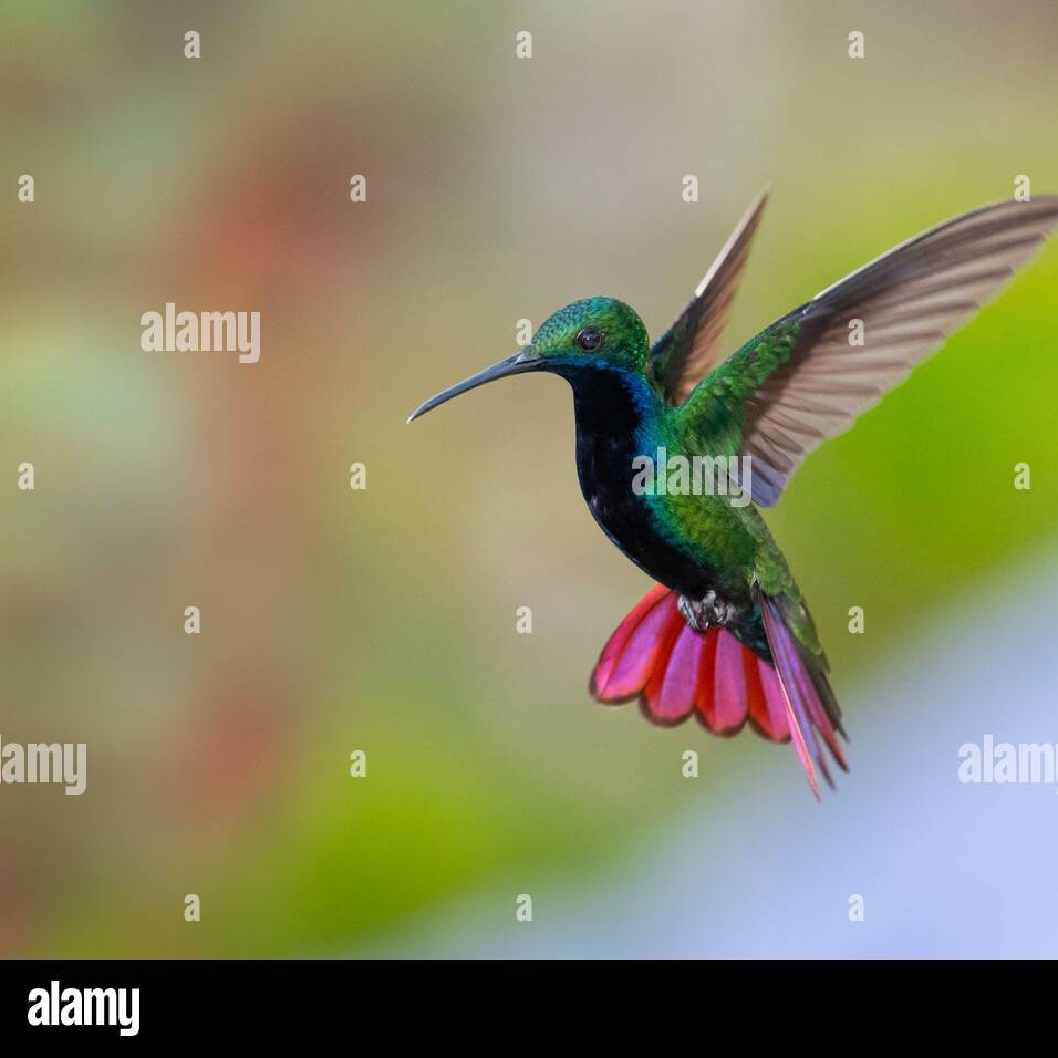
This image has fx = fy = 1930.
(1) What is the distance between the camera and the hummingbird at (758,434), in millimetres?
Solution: 283
